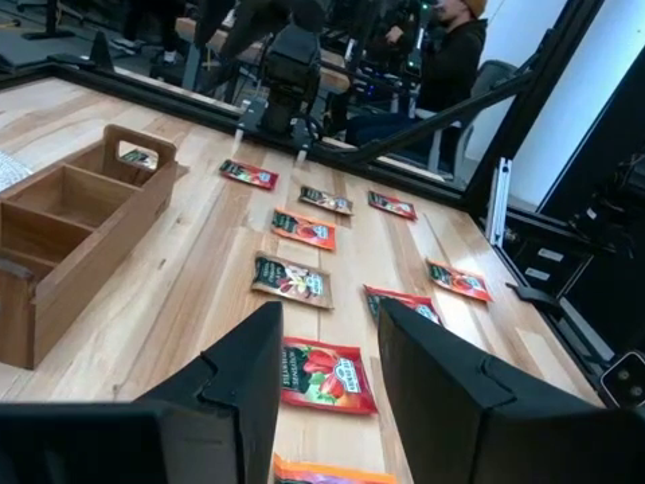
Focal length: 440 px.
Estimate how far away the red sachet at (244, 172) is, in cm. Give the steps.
Real span ≈ 7.7 cm
Opposite edges: (221, 165), (276, 182)
Apparent span = √((276 - 221)² + (182 - 165)²) = 58 px
Depth = focal length · real span / apparent span = 440 · 7.7 / 58 = 58.4 cm
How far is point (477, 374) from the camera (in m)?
0.067
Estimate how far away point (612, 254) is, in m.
0.812
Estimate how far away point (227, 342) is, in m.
0.081
